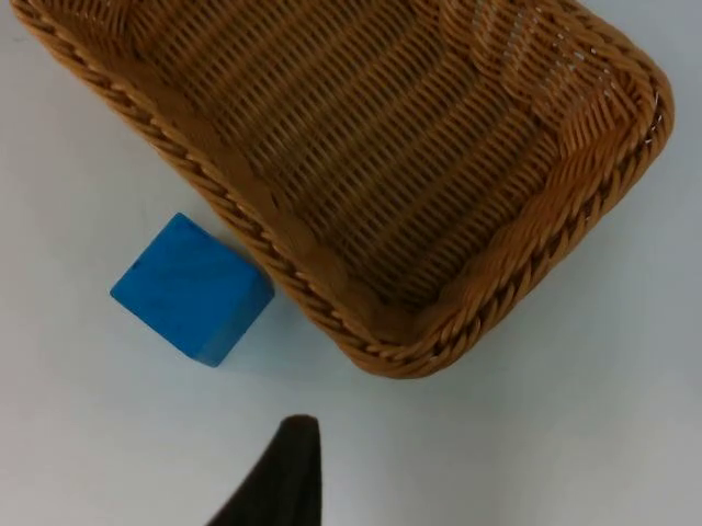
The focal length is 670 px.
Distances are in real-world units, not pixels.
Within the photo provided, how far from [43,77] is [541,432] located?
331 mm

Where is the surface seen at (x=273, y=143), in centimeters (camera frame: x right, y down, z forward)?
(-4.0, -7.4, 35.4)

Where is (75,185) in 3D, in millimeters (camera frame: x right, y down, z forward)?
(-149, -52, 366)

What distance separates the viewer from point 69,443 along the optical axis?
0.337 meters

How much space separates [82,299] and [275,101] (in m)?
0.146

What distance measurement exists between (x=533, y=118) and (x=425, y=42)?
7.2 centimetres

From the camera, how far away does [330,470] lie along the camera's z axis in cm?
32.9

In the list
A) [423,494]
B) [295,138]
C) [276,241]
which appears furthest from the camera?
[295,138]

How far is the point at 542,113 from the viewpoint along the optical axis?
35.0 cm

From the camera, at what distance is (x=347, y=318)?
28.1 cm

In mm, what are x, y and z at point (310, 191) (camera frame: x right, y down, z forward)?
(-20, -47, 347)

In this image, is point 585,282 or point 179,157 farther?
point 585,282

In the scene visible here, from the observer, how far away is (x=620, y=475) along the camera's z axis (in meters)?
0.323

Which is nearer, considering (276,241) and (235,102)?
(276,241)

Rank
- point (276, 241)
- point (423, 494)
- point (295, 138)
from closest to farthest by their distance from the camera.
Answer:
point (276, 241), point (423, 494), point (295, 138)

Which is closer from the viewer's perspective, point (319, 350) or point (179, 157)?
point (179, 157)

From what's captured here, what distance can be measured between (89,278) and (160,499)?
0.120 metres

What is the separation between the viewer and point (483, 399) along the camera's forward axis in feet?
1.094

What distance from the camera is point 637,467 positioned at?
324 millimetres

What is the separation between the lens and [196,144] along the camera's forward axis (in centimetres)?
30.6

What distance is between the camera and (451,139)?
1.147 ft

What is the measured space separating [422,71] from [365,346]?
0.165 meters
